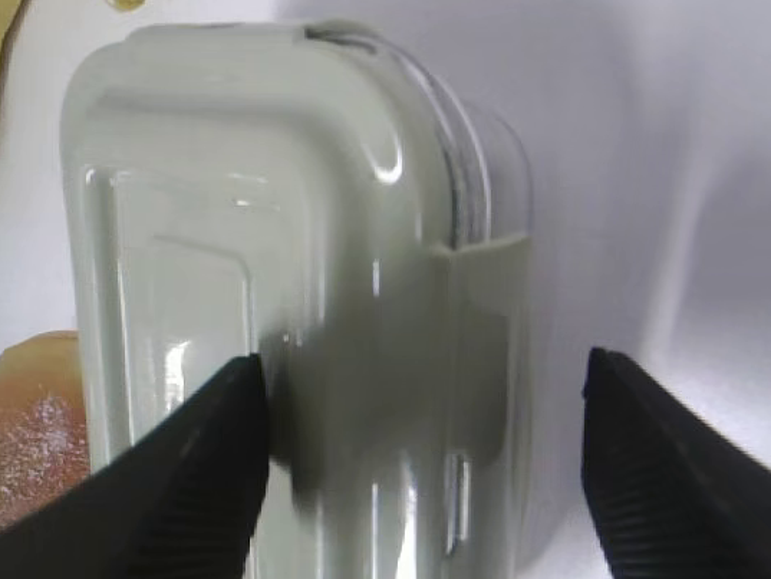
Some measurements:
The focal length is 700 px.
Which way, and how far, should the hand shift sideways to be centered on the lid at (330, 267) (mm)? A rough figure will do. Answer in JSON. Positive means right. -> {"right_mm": -14}
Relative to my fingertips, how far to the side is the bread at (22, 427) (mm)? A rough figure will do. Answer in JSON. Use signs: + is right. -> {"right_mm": -117}
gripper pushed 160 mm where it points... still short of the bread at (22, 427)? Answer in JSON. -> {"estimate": false}
